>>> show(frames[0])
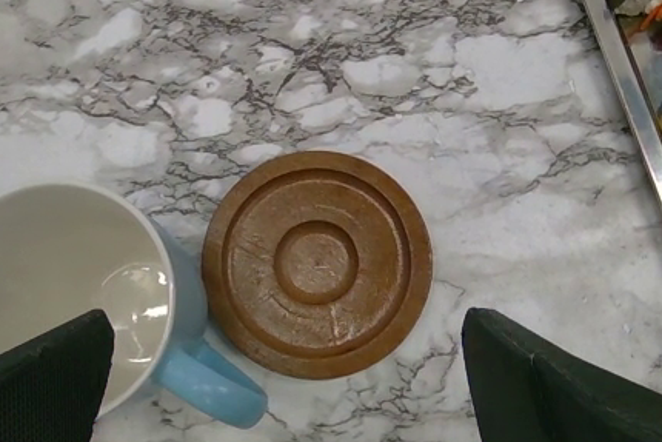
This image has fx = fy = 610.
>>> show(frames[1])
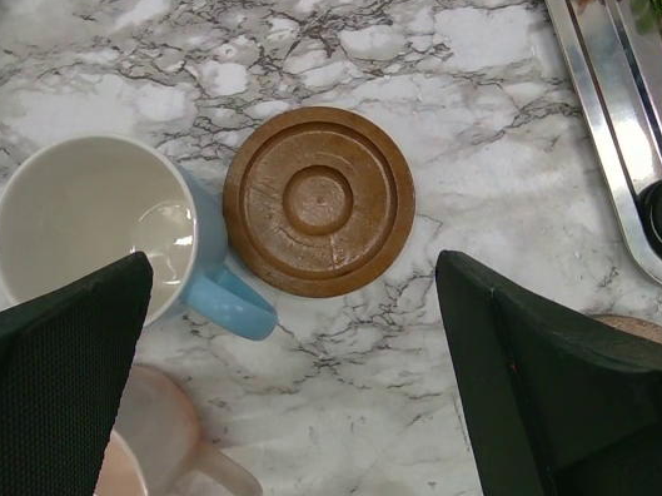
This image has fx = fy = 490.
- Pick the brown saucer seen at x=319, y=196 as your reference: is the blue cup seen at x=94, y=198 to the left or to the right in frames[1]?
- left
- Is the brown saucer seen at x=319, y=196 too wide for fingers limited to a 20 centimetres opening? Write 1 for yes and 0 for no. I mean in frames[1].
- 0
